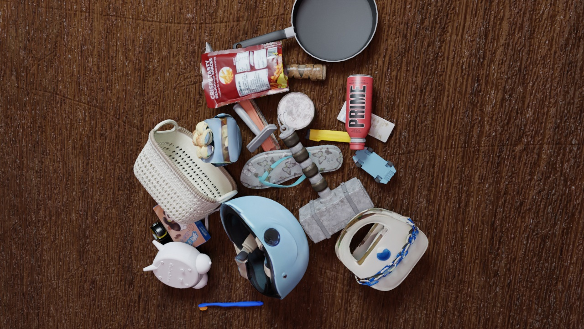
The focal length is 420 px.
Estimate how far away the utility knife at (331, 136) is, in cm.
105.9
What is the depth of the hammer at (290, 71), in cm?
105.0
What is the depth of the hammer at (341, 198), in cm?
100.5
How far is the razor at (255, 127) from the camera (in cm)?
103.5
